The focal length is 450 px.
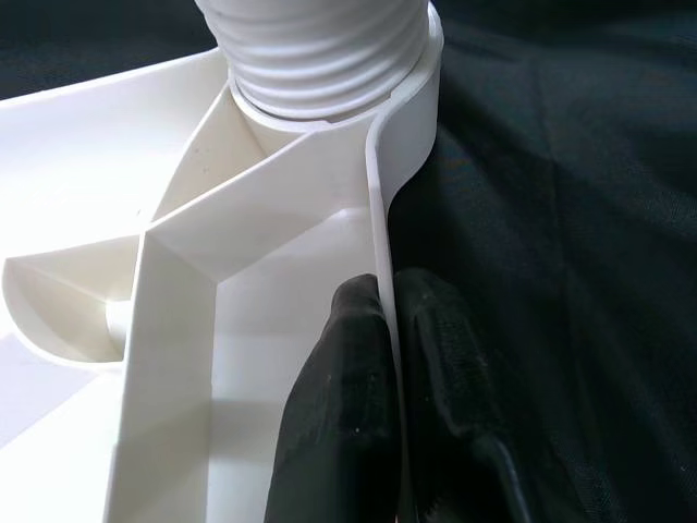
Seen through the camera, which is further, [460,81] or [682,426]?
[460,81]

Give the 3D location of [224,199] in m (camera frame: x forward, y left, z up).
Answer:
(0.133, 0.038, 0.018)

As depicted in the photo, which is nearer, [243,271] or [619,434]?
[619,434]

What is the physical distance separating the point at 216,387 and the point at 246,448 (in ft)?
0.07

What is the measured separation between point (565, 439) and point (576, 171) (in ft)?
0.27

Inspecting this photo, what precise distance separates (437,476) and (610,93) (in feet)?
0.49

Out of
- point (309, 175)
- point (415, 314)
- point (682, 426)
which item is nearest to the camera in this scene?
point (415, 314)

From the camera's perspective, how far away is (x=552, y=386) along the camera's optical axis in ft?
0.39

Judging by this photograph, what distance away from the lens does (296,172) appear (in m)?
0.13

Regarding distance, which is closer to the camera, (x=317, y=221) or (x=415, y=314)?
(x=415, y=314)

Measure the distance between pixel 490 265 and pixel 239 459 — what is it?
9.3cm

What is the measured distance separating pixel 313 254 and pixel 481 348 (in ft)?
0.32

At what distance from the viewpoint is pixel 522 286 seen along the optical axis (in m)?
0.13

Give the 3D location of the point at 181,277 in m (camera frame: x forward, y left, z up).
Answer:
(0.142, 0.055, -0.006)

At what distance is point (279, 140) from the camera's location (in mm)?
138

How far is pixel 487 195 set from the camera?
146 millimetres

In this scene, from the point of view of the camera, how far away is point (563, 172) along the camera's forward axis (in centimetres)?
14.4

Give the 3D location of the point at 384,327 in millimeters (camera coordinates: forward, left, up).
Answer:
(71, -5, -11)

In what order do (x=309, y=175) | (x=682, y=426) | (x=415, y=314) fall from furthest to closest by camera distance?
(x=309, y=175), (x=682, y=426), (x=415, y=314)

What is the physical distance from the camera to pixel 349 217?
6.11 inches

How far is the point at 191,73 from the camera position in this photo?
0.15 metres

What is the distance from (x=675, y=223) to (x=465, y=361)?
0.11 metres

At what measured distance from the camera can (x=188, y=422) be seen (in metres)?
0.12
